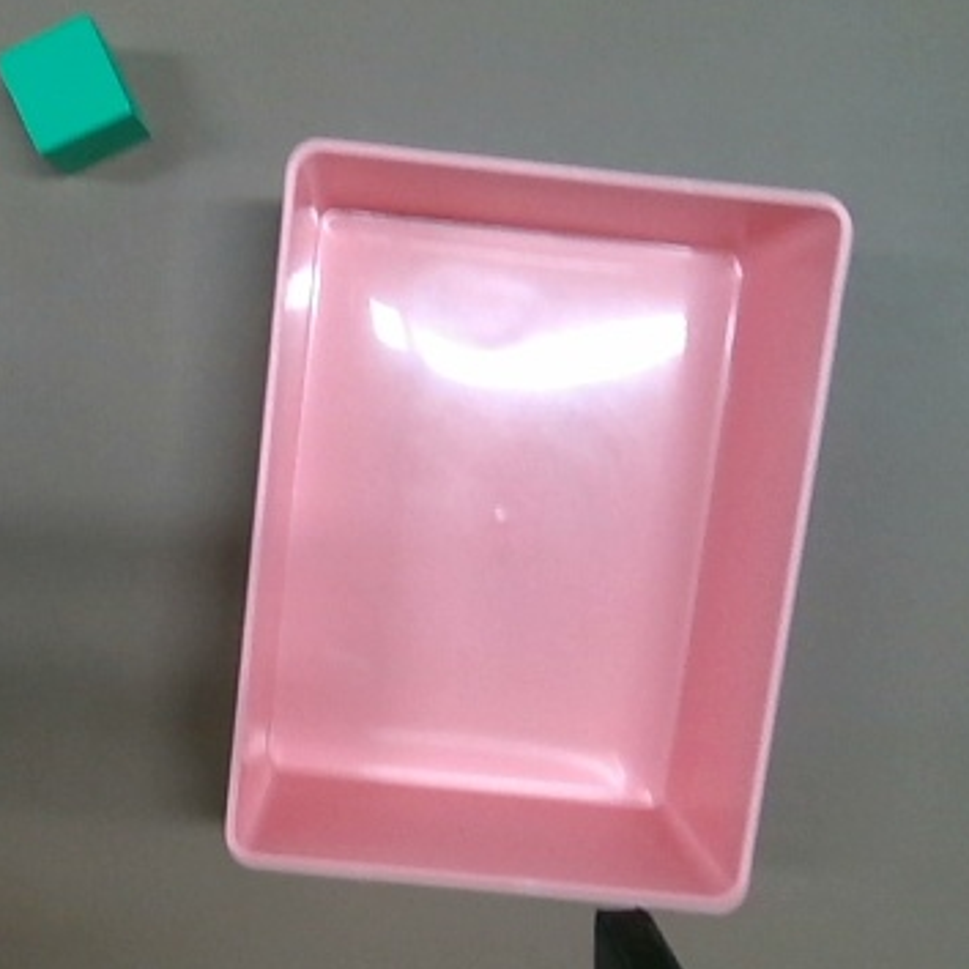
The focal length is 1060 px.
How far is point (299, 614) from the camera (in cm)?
57.3
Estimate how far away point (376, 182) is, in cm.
48.3
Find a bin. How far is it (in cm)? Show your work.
Pixel: (567, 173)
Edges: (494, 892), (572, 170)
Span in pixels = √((572 - 494)² + (892 - 170)²) = 726 px
True span ≈ 32.6 cm
Depth = focal length · true span / span in pixels = 1060 · 32.6 / 726 = 47.6 cm
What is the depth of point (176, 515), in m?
0.56
